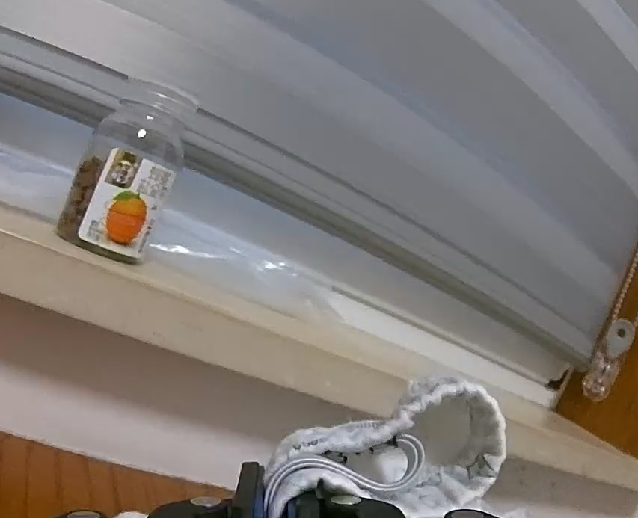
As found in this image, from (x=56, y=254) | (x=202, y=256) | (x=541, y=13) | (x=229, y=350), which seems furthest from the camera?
(x=541, y=13)

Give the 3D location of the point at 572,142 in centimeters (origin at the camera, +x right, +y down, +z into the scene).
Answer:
(23.2, -11.2, 47.4)

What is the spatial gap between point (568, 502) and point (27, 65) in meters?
0.578

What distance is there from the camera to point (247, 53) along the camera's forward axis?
1.118 ft

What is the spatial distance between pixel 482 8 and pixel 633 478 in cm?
45.0

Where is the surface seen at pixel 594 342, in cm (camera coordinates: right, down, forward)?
(29.3, 8.0, 54.1)

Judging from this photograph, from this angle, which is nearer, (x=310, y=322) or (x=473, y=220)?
(x=310, y=322)

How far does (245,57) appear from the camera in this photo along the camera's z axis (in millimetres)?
341

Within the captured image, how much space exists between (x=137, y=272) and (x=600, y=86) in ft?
1.505

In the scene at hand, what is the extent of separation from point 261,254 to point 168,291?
14.2 centimetres

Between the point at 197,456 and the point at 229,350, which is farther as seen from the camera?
the point at 197,456

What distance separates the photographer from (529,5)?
0.426 m

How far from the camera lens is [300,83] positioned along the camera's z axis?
36.0 cm

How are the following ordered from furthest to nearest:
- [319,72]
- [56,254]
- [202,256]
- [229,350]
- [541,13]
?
[541,13]
[319,72]
[202,256]
[229,350]
[56,254]

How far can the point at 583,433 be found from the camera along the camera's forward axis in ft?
1.609

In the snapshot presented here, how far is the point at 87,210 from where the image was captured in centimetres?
23.6

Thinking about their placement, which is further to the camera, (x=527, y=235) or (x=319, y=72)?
(x=527, y=235)

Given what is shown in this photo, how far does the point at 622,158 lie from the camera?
50.9 cm

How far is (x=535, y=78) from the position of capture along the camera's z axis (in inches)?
17.42

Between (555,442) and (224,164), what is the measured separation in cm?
30.9

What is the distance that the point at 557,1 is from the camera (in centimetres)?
44.0

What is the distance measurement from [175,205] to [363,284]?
154 mm

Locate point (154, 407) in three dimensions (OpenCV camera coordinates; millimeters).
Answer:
(-90, 80, 292)
